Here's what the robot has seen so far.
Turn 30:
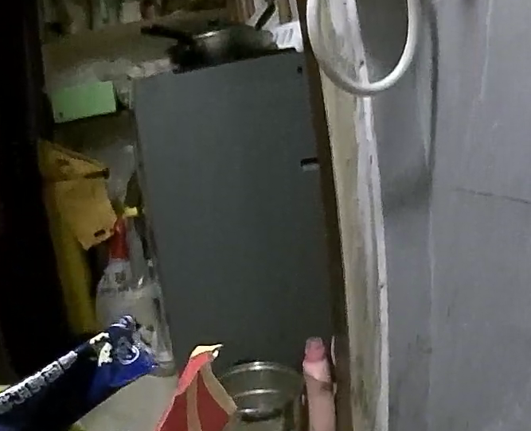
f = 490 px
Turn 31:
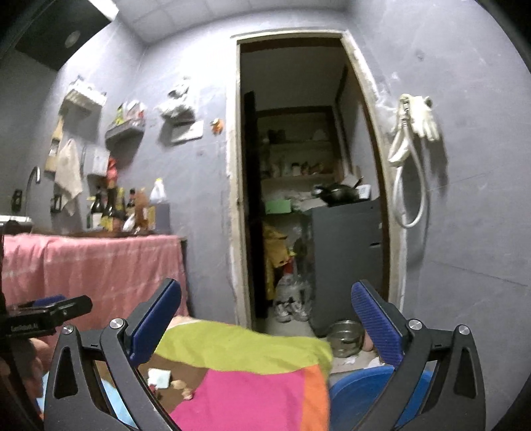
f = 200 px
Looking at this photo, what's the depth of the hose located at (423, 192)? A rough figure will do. 0.62 m.
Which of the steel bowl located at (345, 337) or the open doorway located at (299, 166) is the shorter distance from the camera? The steel bowl.
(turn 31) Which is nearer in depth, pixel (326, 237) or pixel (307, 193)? Pixel (326, 237).
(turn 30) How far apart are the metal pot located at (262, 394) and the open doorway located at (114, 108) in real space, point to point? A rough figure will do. 1.23 m.
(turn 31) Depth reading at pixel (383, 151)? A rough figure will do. 0.78 m.
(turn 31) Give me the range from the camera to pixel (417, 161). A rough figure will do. 0.59 m.
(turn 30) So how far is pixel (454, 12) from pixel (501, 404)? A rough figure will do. 0.56 m.
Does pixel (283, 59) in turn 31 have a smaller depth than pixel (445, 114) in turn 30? No.
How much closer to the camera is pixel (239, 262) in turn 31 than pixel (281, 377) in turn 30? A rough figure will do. 0.21 m.
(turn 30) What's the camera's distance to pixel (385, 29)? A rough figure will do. 0.74 m.
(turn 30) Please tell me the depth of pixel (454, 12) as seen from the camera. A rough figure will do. 0.61 m.
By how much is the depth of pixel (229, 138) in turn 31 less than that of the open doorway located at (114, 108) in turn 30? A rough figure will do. 0.91 m.
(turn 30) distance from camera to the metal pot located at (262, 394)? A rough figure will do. 1.02 m.
